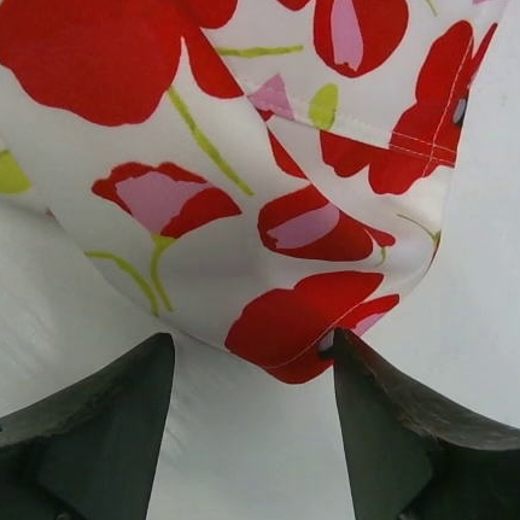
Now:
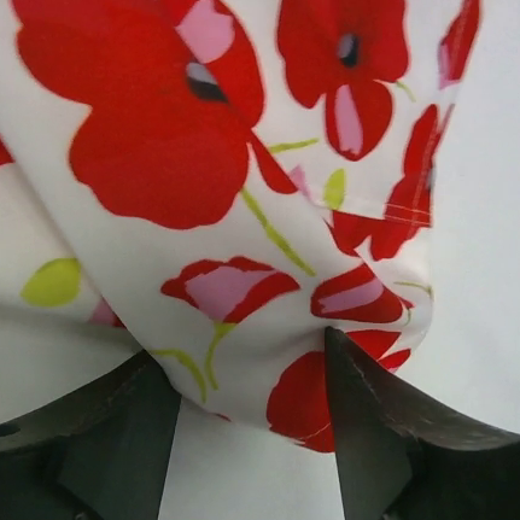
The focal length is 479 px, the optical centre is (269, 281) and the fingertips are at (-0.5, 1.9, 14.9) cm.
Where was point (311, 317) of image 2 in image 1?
[267, 251]
